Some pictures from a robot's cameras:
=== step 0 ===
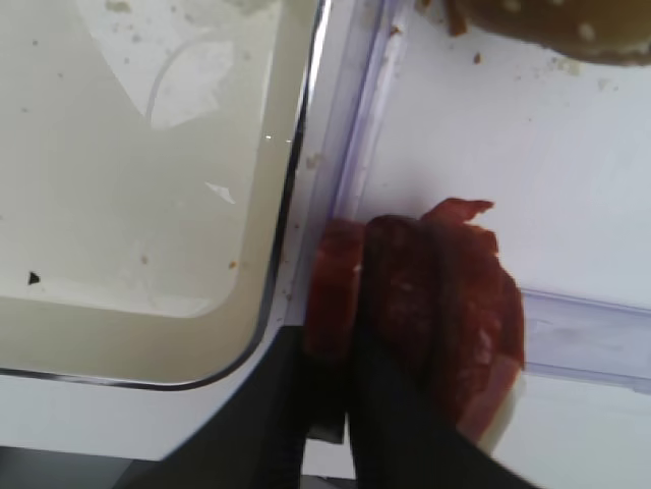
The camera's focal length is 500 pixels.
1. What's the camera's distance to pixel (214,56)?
14.0 centimetres
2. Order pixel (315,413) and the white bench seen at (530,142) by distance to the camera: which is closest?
Pixel (315,413)
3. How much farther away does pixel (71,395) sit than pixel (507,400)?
6.3 centimetres
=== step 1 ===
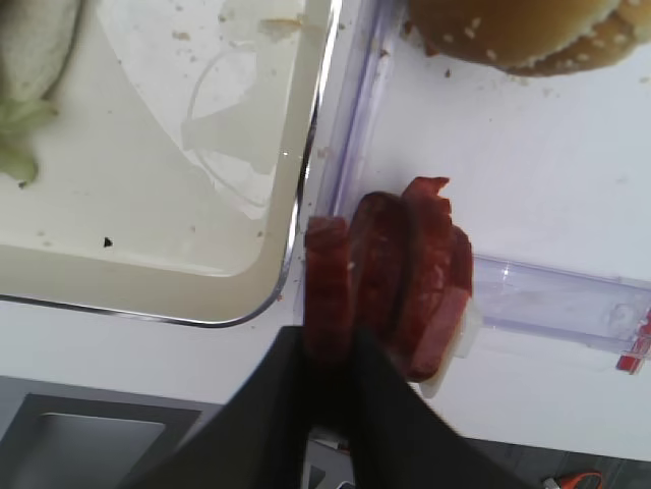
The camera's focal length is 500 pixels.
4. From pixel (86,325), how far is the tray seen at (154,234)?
5.8 centimetres
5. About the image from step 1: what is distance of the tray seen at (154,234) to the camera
21.1 centimetres
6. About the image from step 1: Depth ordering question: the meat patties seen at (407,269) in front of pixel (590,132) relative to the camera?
Yes
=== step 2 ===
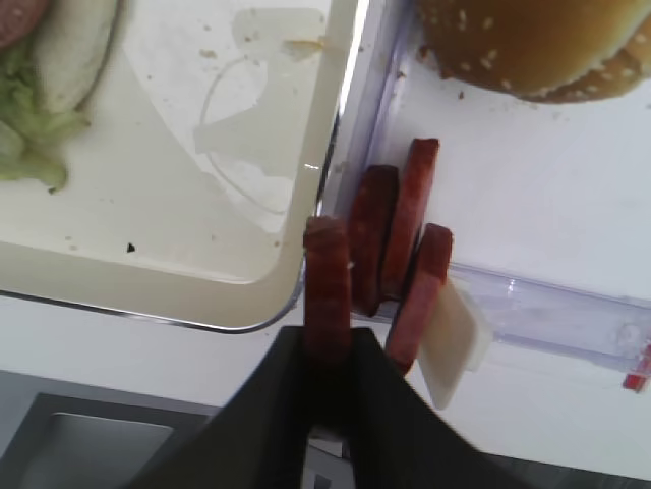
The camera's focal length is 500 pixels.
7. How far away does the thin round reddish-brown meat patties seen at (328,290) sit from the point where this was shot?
10.2 centimetres
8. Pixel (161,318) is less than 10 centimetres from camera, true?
No
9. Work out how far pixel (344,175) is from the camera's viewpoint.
21.4 centimetres
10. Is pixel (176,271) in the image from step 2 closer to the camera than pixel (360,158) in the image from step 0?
No
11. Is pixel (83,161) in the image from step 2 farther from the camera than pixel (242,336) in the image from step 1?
No
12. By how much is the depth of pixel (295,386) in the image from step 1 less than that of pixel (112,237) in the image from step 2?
12.5 centimetres
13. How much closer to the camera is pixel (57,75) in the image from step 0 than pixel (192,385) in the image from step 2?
11.2 centimetres
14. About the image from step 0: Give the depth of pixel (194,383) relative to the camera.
15.5 centimetres
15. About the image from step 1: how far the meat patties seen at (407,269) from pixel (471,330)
4.5 centimetres
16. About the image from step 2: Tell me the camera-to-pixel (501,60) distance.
12.4 centimetres
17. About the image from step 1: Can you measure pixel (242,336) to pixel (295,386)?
15.0 centimetres
